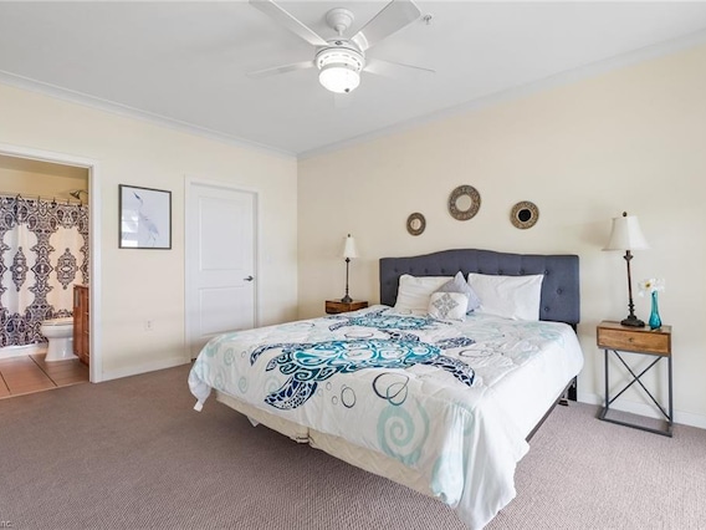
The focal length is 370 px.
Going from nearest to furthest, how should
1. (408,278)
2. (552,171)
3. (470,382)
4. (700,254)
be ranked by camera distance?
(470,382) → (700,254) → (552,171) → (408,278)

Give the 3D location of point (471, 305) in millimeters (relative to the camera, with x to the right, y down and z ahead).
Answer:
(1020, 346, 3103)

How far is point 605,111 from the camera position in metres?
2.81

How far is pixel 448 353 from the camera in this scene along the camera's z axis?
77.0 inches

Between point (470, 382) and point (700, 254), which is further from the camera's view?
point (700, 254)

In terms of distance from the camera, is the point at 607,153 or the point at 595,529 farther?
the point at 607,153

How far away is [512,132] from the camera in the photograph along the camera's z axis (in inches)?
130

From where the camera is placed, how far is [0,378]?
12.4 feet

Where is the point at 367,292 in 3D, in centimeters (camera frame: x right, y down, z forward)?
(18, 35, 453)

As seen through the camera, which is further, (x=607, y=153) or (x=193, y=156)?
(x=193, y=156)

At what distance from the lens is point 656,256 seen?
259 cm

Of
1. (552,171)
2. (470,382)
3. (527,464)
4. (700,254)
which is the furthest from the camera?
(552,171)

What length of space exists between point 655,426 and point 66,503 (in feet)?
11.5

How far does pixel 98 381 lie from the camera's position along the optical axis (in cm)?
359

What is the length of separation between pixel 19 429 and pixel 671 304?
15.2 feet

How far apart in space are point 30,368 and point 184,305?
176cm

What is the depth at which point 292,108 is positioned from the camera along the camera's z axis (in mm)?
3700

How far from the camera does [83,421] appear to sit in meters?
2.72

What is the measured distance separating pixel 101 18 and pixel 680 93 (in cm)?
391

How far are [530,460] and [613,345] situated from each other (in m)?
1.06

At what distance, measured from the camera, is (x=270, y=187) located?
16.5 ft

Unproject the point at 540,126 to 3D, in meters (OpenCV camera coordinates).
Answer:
(1.63, -1.20, 3.13)

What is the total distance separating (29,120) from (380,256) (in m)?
3.49
